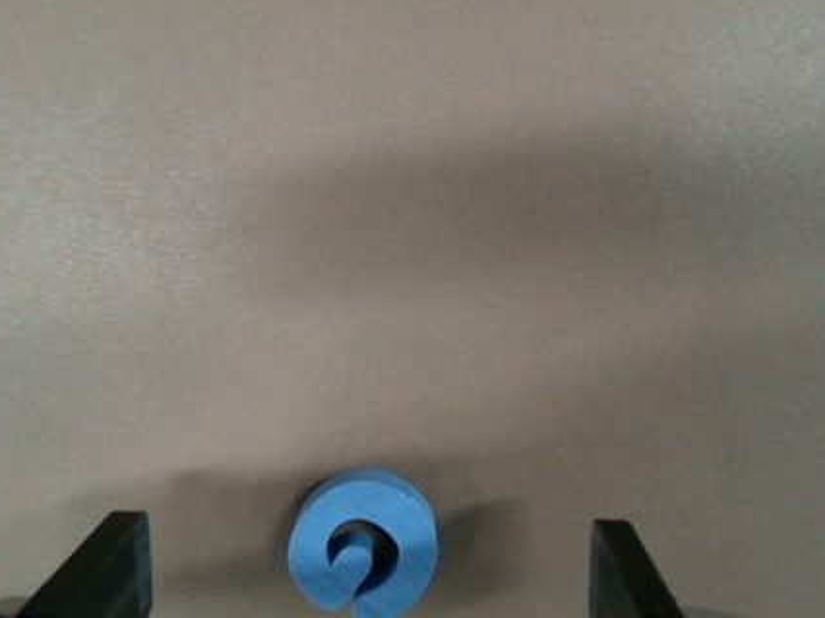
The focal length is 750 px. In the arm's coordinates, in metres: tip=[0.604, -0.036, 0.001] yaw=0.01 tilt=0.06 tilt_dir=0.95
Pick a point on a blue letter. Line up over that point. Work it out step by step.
Blue letter: at (361, 545)
Spot straight below the gripper: (371, 553)
Error right in the image ≈ -0.002 m
Error up in the image ≈ 0.002 m
Image right, in the arm's axes = (cos(yaw), sin(yaw)) = (cos(0.01), sin(0.01)) = (1.000, 0.010)
Image up, in the arm's axes = (-sin(yaw), cos(yaw)) = (-0.010, 1.000)
Move = error right * image right + error up * image up = -0.002 * (1.000, 0.010) + 0.002 * (-0.010, 1.000) = (-0.002, 0.002) m
New position = tip + move = (0.604, -0.036) + (-0.002, 0.002) = (0.602, -0.034) m
Distance to move = sqrt((-0.002)^2 + 0.002^2) = 0.003 m
Lined up before moving (within 0.02 m)? 0.003 < 0.02, so yes
